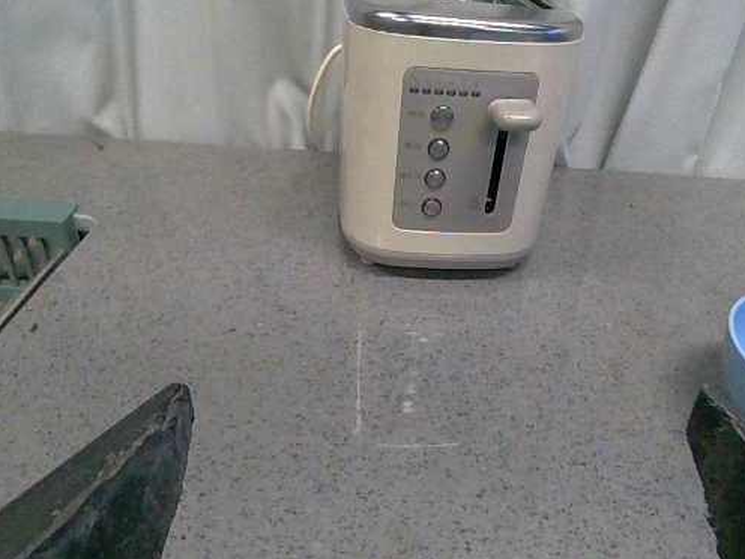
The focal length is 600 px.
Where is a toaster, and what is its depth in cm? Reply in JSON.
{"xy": [461, 60], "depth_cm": 37.2}
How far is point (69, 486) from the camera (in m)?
0.072
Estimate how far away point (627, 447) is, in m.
0.333
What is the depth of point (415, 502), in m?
0.292
